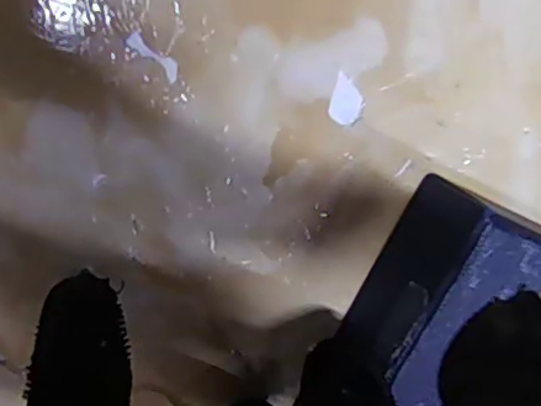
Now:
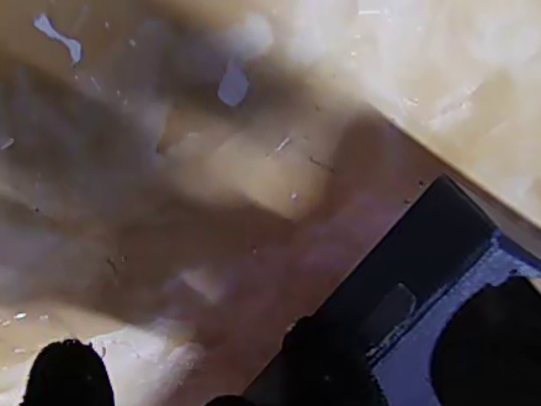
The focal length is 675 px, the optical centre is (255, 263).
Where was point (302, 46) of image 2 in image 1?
[420, 51]
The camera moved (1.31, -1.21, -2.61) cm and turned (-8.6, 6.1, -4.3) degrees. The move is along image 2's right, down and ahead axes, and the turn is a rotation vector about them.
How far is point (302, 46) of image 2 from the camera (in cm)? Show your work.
Match in image 1: (420, 51)
Lens distortion: small
Corrected for the turn = (420, 51) rotated by (8.6, -6.1, 4.3) degrees = (373, -49)
Disparity in y = -49 − 46 = -95 px
Pixels from centre = -49 − 263 = -312 px
Depth = (focal length × move down − pixels from centre × move ahead) ÷ disparity = (675 × (-1.21) − (-312) × (-2.61)) ÷ (-95) = (-816.75 − 814.32) ÷ (-95) = -1631.07 ÷ (-95) = 17.2 cm
